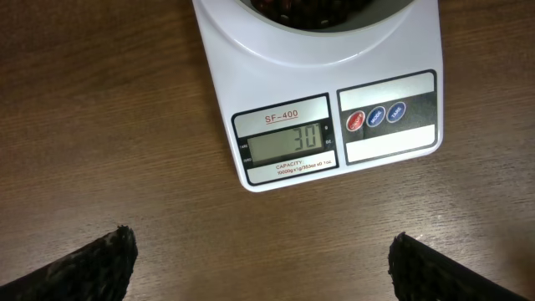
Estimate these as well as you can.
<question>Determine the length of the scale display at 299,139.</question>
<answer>2.0 inches</answer>
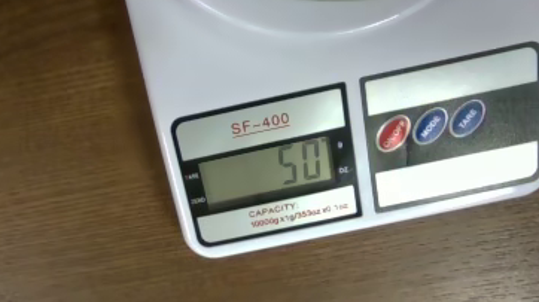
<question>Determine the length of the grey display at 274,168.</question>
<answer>2.0 inches</answer>
